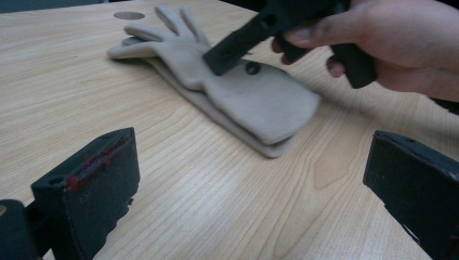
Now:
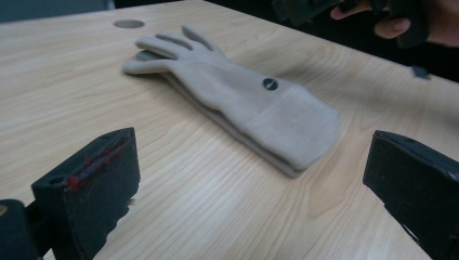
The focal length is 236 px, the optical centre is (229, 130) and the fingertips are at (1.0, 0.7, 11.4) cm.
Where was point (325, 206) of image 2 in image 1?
[330, 178]
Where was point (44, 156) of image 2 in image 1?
[53, 134]
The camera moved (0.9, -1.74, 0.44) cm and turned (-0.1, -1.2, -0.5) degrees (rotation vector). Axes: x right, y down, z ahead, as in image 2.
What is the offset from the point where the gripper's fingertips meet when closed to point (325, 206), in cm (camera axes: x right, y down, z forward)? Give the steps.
Match in image 1: (330, 178)
Lens distortion: small
Corrected for the turn = (330, 178) rotated by (0.1, 1.2, 0.5) degrees = (335, 179)
Disparity in y = 179 - 206 = -27 px
Pixels from centre = 179 - 130 = 49 px
Depth = (focal length × move down - pixels from centre × move ahead) / disparity = (236 × (-1.74) - 49 × 0.44) / (-27) = (-410.64 - 21.56) / (-27) = -432.2 / (-27) = 16.0 cm
Right of the camera = (x - centre x) × depth / focal length = (325 - 229) × 16.0 / 236 = 6.5 cm
Down from the camera = (y - centre y) × depth / focal length = (206 - 130) × 16.0 / 236 = 5.2 cm
Offset = (right, down, depth) - fingertips = (6.5, 5.2, 16.0) - (1.0, 0.7, 11.4) = (5.5, 4.5, 4.6) cm
If I closed now, would that point be between the fingertips? no
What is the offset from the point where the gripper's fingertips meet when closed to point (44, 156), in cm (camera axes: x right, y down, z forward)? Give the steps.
Match in image 1: (53, 134)
Lens distortion: small
Corrected for the turn = (53, 134) rotated by (0.1, 1.2, 0.5) degrees = (61, 132)
Disparity in y = 132 - 156 = -24 px
Pixels from centre = 132 - 130 = 2 px
Depth = (focal length × move down - pixels from centre × move ahead) / disparity = (236 × (-1.74) - 2 × 0.44) / (-24) = (-410.64 - 0.88) / (-24) = -411.52 / (-24) = 17.1 cm
Right of the camera = (x - centre x) × depth / focal length = (44 - 229) × 17.1 / 236 = -13.4 cm
Down from the camera = (y - centre y) × depth / focal length = (156 - 130) × 17.1 / 236 = 1.9 cm
Offset = (right, down, depth) - fingertips = (-13.4, 1.9, 17.1) - (1.0, 0.7, 11.4) = (-14.4, 1.2, 5.7) cm
If I closed now, would that point be between the fingertips? no
